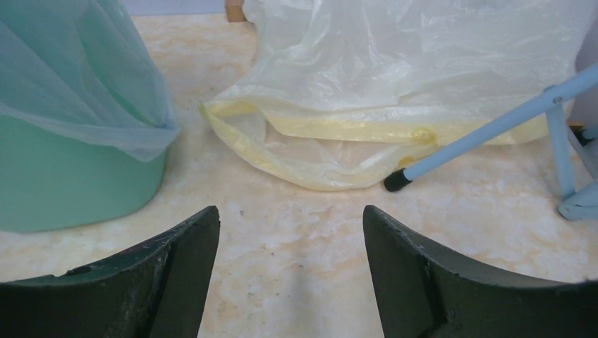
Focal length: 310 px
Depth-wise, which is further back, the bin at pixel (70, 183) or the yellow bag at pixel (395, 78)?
the yellow bag
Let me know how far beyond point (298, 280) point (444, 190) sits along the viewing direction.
approx. 0.047 metres
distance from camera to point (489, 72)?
approx. 0.299 metres
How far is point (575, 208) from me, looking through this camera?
approx. 0.288 metres
